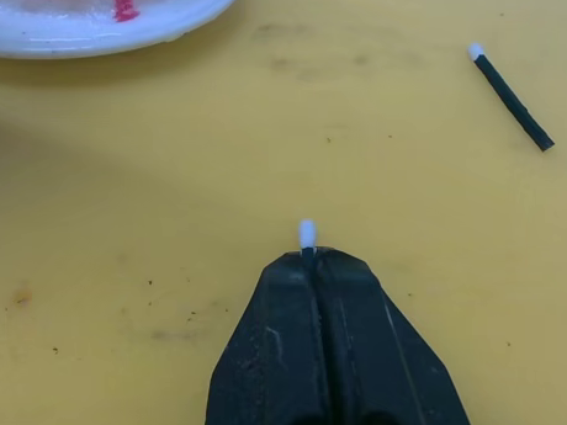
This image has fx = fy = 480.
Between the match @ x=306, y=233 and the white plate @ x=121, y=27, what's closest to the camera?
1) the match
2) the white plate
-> 1
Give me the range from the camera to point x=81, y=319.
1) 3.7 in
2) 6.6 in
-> 1
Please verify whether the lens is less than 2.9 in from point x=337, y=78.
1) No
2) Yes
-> 1
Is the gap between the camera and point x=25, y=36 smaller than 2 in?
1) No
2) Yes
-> 1
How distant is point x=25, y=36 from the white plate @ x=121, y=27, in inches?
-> 1.1 in
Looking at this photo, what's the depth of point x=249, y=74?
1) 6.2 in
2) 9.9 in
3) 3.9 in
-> 1
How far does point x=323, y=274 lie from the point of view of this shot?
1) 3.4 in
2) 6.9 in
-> 1
